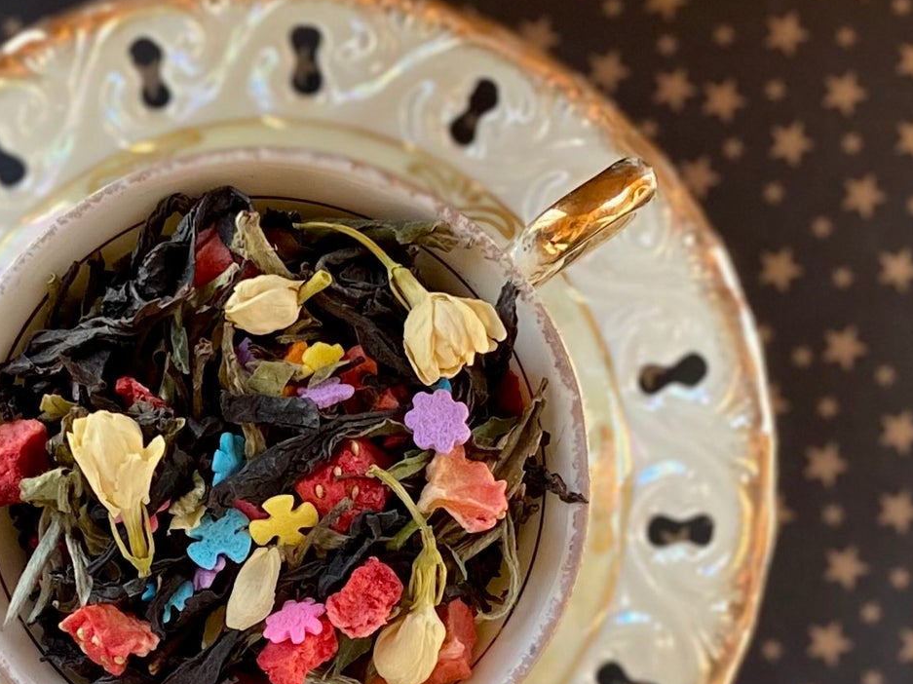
Input: Depth estimate for the teacup located at <454, 272>, please. Tell me briefly.
Output: The teacup located at <454, 272> appears at a camera distance of 231 mm.
Input: distance from camera to the loose leaf tea located at <267, 474>? Tell me briefly.
Output: The camera sees the loose leaf tea located at <267, 474> at a depth of 219 mm.
